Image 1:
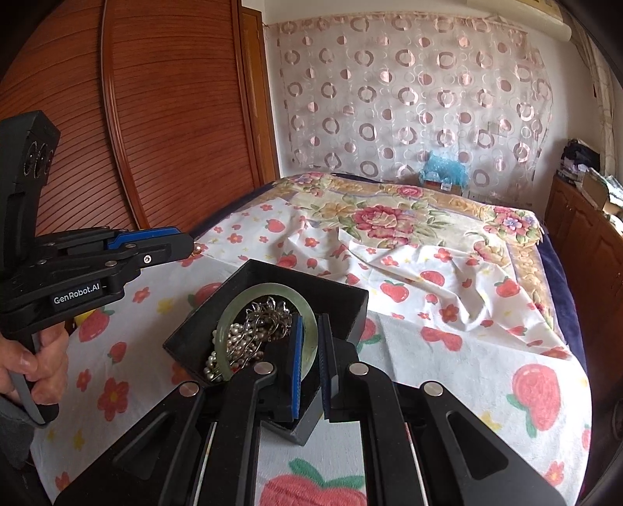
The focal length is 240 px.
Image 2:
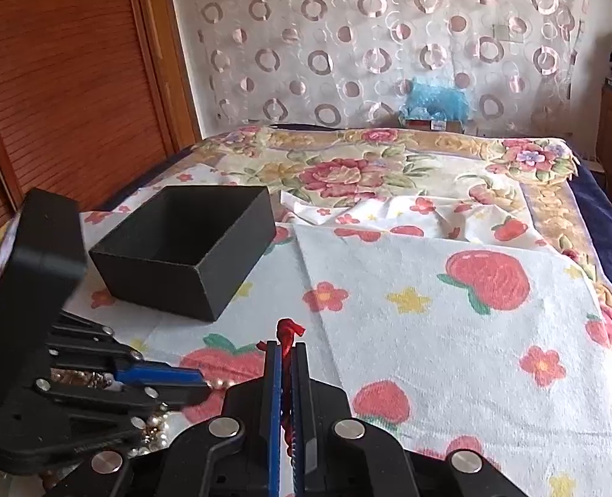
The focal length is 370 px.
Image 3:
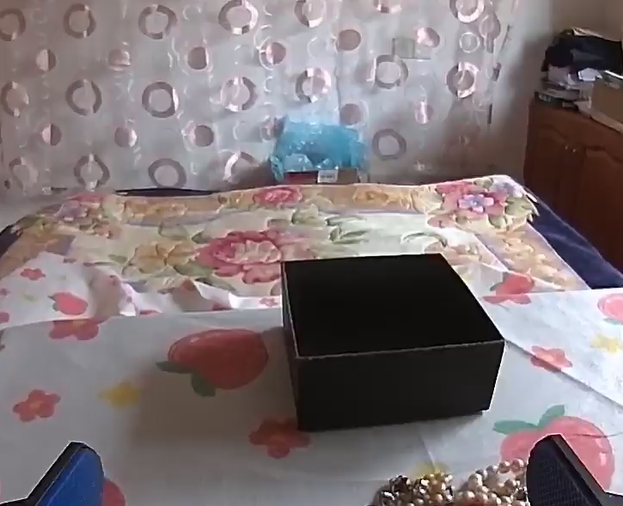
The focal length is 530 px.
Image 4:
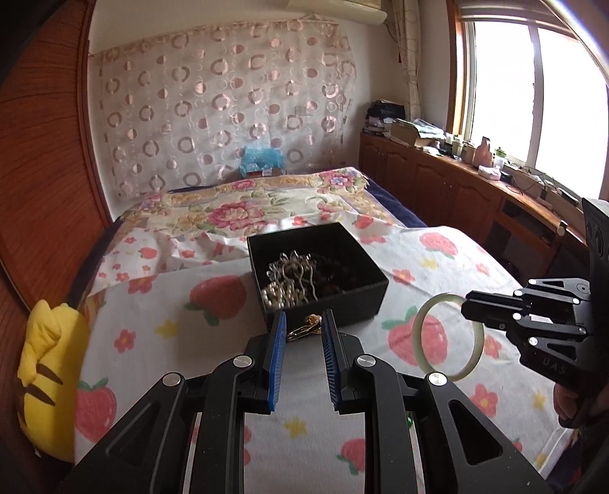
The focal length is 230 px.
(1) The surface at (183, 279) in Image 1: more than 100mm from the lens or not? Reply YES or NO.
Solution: YES.
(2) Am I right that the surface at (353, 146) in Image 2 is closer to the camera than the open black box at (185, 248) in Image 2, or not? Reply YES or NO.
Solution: NO.
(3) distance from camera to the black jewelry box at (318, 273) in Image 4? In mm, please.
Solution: About 285mm from the camera.
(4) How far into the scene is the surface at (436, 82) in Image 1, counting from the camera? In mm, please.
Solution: Maybe 1187mm.
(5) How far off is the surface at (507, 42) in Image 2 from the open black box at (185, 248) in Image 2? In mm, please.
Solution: Roughly 1953mm in a straight line.
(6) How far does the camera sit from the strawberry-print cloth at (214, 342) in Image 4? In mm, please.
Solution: Looks like 228mm.
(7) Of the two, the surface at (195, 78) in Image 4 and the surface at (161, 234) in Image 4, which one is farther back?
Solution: I'd go with the surface at (195, 78) in Image 4.
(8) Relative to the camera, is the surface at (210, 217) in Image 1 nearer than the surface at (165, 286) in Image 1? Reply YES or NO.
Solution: NO.
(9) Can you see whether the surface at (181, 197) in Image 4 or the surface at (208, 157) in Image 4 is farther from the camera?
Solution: The surface at (208, 157) in Image 4.
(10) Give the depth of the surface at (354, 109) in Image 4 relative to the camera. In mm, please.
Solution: It's roughly 1857mm from the lens.
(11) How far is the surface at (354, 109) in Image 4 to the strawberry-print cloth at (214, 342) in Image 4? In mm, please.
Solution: About 2291mm apart.
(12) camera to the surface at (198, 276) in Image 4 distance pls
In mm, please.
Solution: It's 309mm away.
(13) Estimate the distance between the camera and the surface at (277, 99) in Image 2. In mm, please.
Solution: Estimated at 2141mm.
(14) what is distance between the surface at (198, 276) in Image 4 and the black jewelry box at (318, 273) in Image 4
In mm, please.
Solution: Somewhere around 168mm.
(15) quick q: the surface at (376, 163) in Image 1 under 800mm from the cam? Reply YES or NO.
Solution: NO.
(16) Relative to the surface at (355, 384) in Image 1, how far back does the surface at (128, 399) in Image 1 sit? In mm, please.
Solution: Looks like 92mm.
